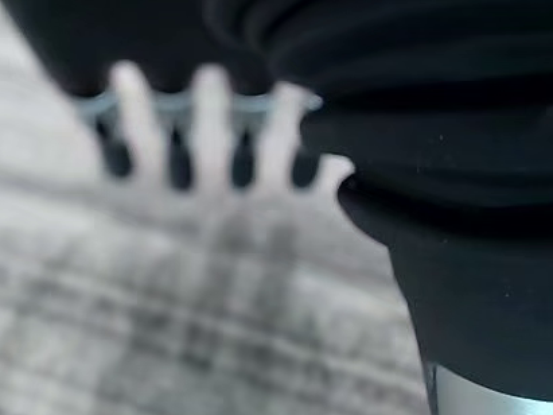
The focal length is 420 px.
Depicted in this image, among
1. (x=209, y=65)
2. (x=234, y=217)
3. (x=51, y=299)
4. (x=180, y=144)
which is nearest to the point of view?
(x=209, y=65)

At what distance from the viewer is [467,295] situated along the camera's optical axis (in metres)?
0.074

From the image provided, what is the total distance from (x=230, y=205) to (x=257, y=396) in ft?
0.400

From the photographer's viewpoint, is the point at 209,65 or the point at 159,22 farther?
the point at 209,65

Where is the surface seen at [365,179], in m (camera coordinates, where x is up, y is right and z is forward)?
(0.005, 0.016, 0.081)

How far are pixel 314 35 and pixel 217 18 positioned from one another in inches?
0.84

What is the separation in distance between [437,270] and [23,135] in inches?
12.53

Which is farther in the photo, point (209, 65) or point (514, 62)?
point (209, 65)

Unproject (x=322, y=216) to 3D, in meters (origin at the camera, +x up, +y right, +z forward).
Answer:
(-0.006, 0.029, 0.273)

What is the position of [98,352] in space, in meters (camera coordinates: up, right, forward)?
(-0.076, -0.094, 0.208)

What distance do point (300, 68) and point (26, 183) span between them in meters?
0.265

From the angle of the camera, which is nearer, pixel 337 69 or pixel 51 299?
pixel 337 69

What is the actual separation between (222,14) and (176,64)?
0.053 metres

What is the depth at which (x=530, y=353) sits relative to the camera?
7.5 centimetres

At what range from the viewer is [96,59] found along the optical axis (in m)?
0.116

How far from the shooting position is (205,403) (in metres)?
0.197

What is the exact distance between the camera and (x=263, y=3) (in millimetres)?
70

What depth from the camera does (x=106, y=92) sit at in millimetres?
132

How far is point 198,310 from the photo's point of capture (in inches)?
8.93

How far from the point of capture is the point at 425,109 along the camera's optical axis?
6.4 cm

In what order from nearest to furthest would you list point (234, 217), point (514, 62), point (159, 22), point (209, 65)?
point (514, 62) → point (159, 22) → point (209, 65) → point (234, 217)

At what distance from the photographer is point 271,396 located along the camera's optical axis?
0.201m
